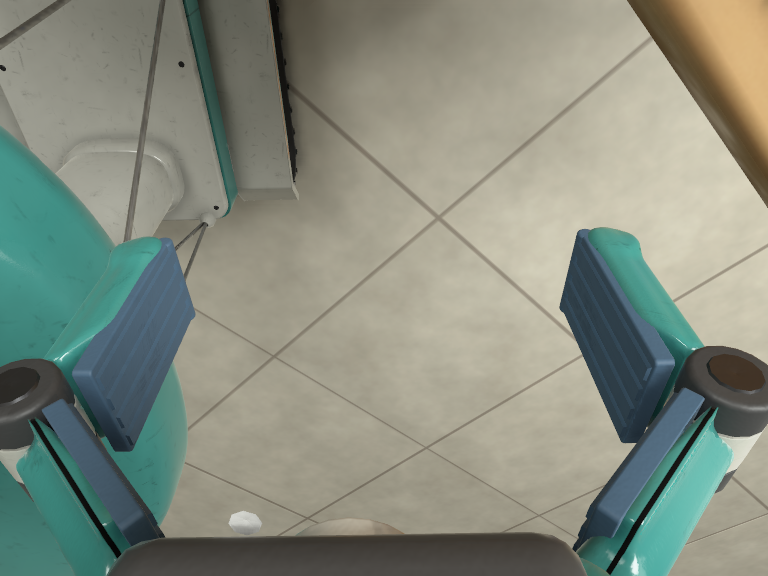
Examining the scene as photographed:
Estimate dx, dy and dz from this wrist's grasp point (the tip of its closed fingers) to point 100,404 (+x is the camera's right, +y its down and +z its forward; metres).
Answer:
(-0.051, 0.026, -0.036)

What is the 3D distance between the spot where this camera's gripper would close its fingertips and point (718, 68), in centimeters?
19.8

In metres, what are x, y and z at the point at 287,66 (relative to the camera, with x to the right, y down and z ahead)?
(-0.176, -0.404, 0.981)

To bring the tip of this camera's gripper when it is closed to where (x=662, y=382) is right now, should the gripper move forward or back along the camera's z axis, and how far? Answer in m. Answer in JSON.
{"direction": "back", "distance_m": 0.039}

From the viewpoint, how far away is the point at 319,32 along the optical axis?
37.21 inches

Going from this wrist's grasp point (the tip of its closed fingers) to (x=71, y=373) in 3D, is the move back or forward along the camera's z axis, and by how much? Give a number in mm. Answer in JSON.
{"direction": "back", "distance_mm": 36}

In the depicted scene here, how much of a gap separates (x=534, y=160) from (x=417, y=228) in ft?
0.931

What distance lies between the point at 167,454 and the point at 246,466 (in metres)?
1.519

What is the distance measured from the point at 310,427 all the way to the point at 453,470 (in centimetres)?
51.2

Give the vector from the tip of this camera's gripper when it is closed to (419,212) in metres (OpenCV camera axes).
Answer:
(0.080, -0.160, 1.036)

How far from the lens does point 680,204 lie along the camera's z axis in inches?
45.77

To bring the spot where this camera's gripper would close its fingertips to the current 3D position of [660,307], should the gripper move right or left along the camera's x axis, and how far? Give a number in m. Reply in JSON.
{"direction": "right", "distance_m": 0.056}

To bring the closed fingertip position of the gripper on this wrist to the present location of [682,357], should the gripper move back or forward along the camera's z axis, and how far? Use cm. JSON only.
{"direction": "back", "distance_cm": 3.8}

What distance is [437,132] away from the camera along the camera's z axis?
106.0cm

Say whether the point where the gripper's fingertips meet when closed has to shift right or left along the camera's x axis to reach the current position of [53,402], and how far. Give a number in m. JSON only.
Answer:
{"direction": "left", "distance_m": 0.054}

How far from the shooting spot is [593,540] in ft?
0.251

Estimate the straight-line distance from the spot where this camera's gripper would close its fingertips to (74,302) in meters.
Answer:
0.206

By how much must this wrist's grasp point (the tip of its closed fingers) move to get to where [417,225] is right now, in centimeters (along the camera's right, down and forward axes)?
(7.6, -13.5, 105.7)

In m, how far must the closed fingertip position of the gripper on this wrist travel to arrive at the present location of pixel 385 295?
1.182

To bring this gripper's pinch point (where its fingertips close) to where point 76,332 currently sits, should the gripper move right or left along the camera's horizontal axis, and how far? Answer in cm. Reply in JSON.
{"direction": "left", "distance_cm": 5.6}
